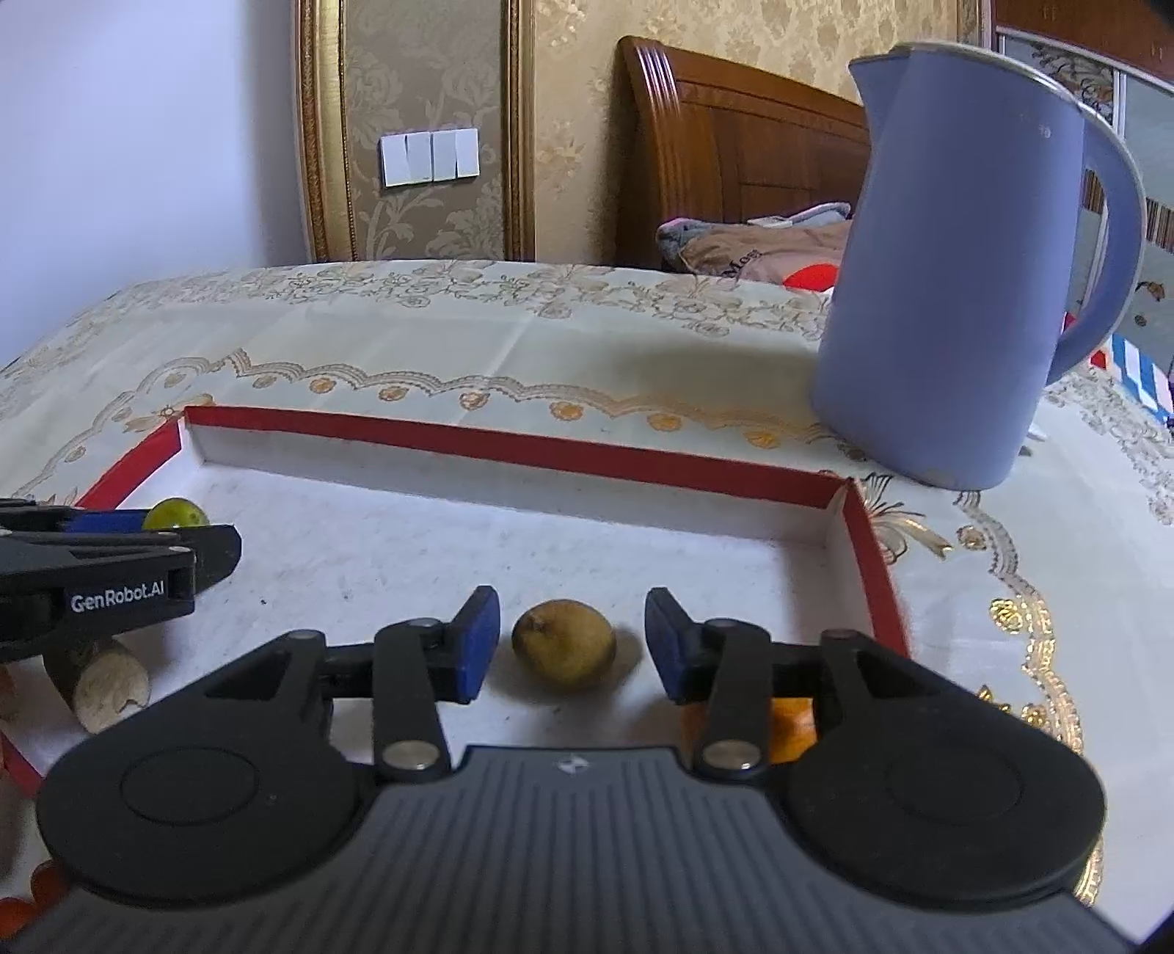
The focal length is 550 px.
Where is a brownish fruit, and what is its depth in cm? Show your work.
Location: (564, 641)
Endpoints: (536, 675), (596, 610)
Size in pixels = √((596 - 536)² + (675 - 610)²) = 88 px
Actual size ≈ 2.6 cm
Distance = focal length × actual size / size in pixels = 550 × 2.6 / 88 = 16.2 cm
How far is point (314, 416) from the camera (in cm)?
22.7
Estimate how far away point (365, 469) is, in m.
0.231
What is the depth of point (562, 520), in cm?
22.1
